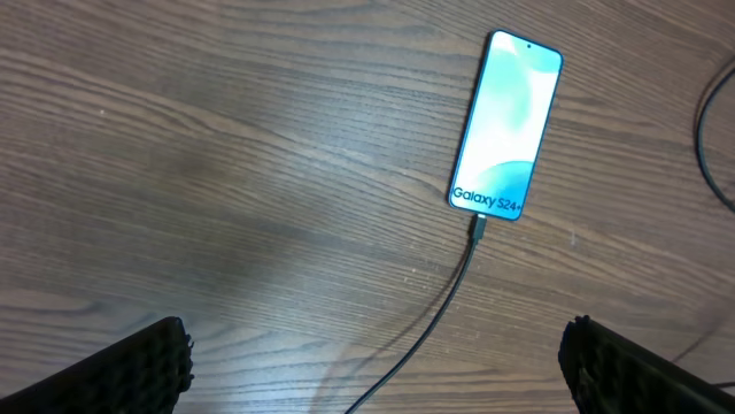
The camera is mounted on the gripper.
Prompt: From end to end, how long is the phone (centimetres)? Number only.
Response: 15.5

Prompt: Tell me how far into the scene the phone sits, measured from the camera. (Unit: centimetres) Number only.
Response: 32.2

